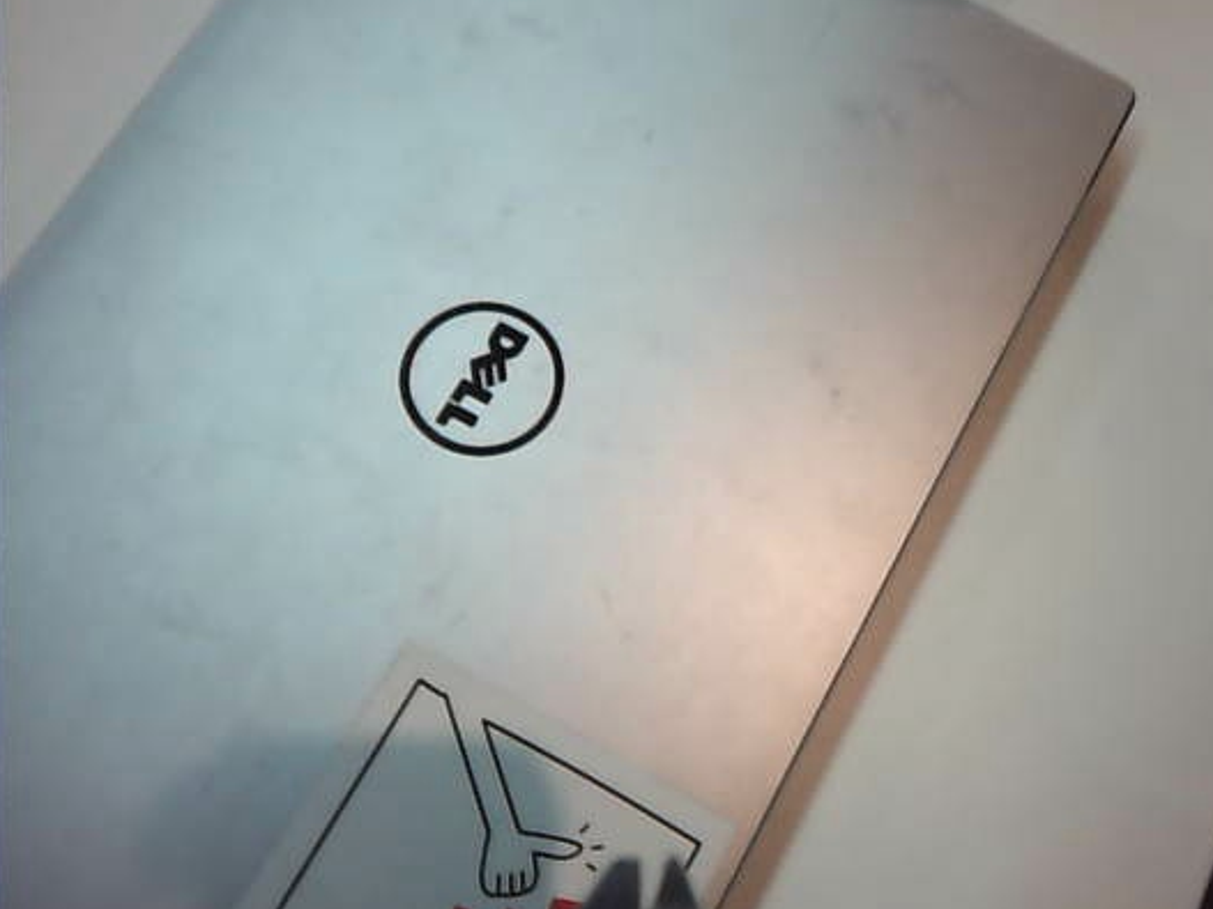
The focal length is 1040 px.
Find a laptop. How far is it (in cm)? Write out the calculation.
Position in the image: (569, 339)
Endpoints: (26, 257), (841, 661)
Size in the image = sqrt((841 - 26)**2 + (661 - 257)**2) = 910 px
Physical size ~ 22.4 cm
Depth = focal length * physical size / size in the image = 1040 * 22.4 / 910 = 25.6 cm
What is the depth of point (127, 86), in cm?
29.1
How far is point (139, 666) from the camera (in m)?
0.24
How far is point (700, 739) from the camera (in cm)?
25.0
